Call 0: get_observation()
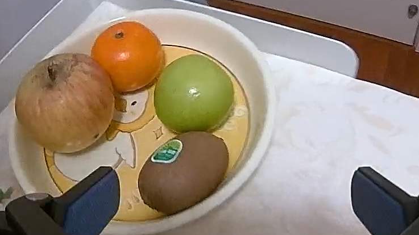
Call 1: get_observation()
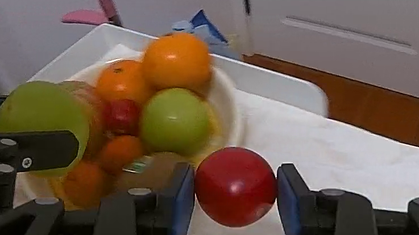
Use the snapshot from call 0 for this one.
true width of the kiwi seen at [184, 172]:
4 cm.
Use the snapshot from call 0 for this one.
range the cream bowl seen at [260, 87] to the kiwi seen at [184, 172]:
9 cm.
